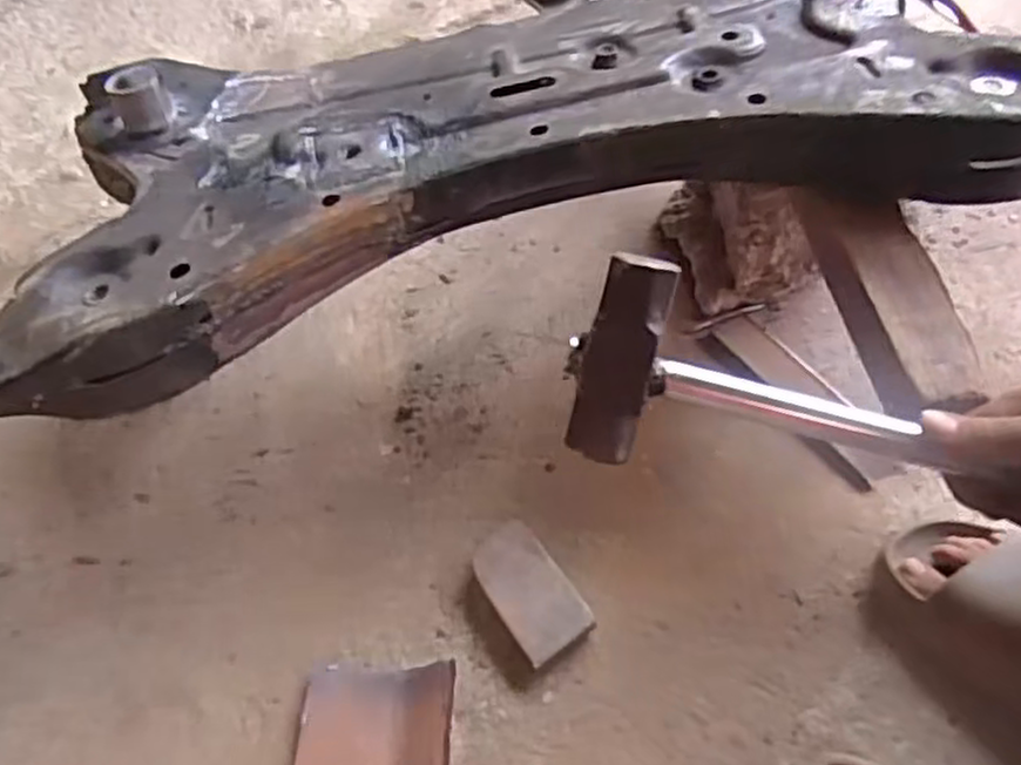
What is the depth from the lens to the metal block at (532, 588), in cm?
66.7
